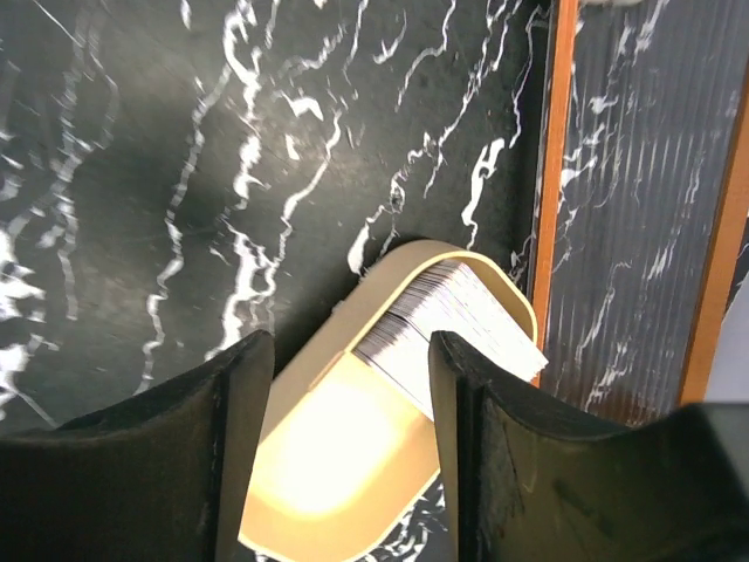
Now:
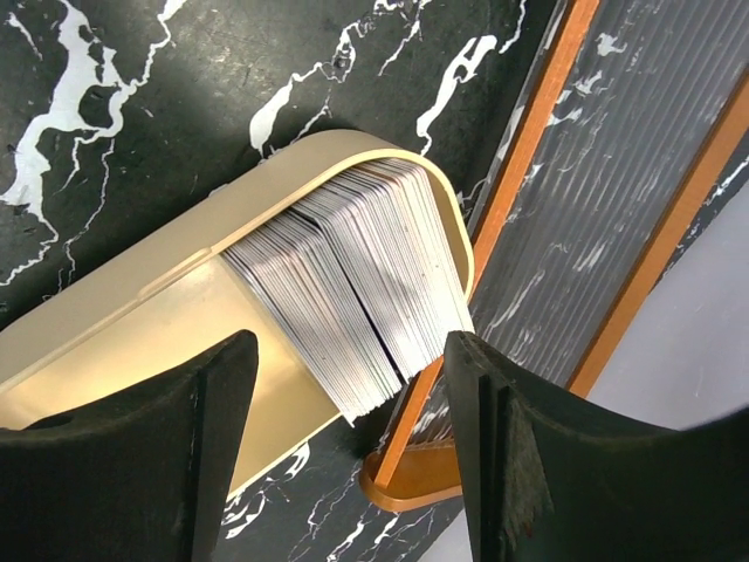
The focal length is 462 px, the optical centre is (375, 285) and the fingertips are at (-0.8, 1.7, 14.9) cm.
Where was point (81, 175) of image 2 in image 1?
[259, 322]
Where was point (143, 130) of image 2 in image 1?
[287, 285]
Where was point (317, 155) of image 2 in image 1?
[395, 269]
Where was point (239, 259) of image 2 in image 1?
[362, 353]
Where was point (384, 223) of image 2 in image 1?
[449, 306]
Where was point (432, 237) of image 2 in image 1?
[487, 305]
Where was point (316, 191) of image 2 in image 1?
[400, 296]
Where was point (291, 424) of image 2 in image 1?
[426, 459]
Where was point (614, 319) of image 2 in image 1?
[706, 309]
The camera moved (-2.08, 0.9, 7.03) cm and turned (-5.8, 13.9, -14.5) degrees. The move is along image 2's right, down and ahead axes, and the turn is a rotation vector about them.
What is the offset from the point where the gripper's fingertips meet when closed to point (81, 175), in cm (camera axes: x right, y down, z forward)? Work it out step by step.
Same point in image 1: (259, 322)
Lens distortion: small
Corrected for the turn = (259, 322) rotated by (5.8, -13.9, 14.5) degrees = (130, 228)
Disparity in y = 228 - 175 = 53 px
Pixels from centre = 228 - 285 = -57 px
Depth = (focal length · move down - pixels from centre · move ahead) / disparity = (462 · 0.9 - (-57) · 7.03) / 53 = (415.8 - (-400.71)) / 53 = 816.51 / 53 = 15.4 cm
Right of the camera = (x - centre x) · depth / focal length = (81 - 375) · 15.4 / 462 = -9.8 cm
Down from the camera = (y - centre y) · depth / focal length = (175 - 285) · 15.4 / 462 = -3.7 cm
From the fingertips = (right, down, depth) - fingertips = (-9.8, -3.7, 15.4) - (-0.8, 1.7, 14.9) = (-9.0, -5.4, 0.5) cm
Between the fingers? no
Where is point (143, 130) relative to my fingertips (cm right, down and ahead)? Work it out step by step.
Same point in image 1: (287, 285)
Lens distortion: small
Corrected for the turn = (287, 285) rotated by (5.8, -13.9, 14.5) degrees = (172, 197)
Disparity in y = 197 - 130 = 67 px
Pixels from centre = 197 - 285 = -88 px
Depth = (focal length · move down - pixels from centre · move ahead) / disparity = (462 · 0.9 - (-88) · 7.03) / 67 = (415.8 - (-618.64)) / 67 = 1034.44 / 67 = 15.4 cm
Right of the camera ≈ -7.8 cm
Down from the camera ≈ -5.3 cm
From the fingertips = (right, down, depth) - fingertips = (-7.8, -5.3, 15.4) - (-0.8, 1.7, 14.9) = (-7.0, -7.0, 0.5) cm
Between the fingers? no
